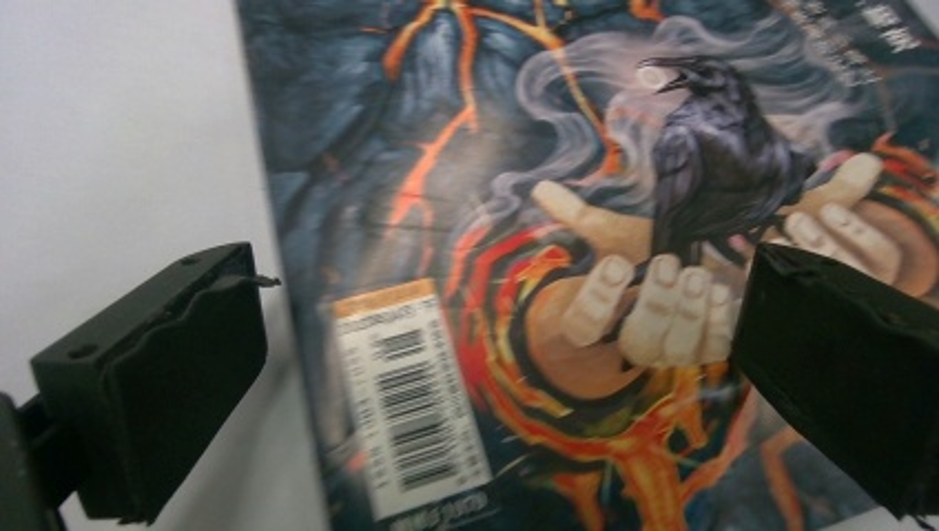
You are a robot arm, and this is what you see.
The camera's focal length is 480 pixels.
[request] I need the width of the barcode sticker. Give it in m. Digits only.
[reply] 0.020
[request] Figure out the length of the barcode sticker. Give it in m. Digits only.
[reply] 0.039
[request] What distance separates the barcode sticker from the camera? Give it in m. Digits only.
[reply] 0.088
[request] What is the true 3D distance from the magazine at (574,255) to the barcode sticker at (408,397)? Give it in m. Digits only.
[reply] 0.044
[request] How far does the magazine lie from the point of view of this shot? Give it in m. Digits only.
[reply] 0.100
